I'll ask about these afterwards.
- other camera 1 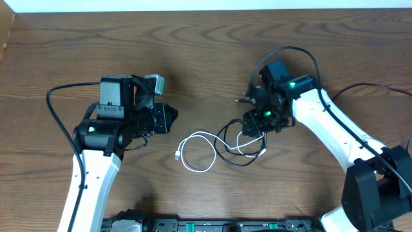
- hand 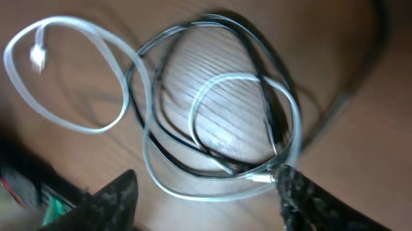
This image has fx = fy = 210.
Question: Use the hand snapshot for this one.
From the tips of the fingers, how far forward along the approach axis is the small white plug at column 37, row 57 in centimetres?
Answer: 16.8

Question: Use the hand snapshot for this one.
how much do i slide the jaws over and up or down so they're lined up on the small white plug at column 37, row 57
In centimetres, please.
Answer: left by 19.0; up by 3.3

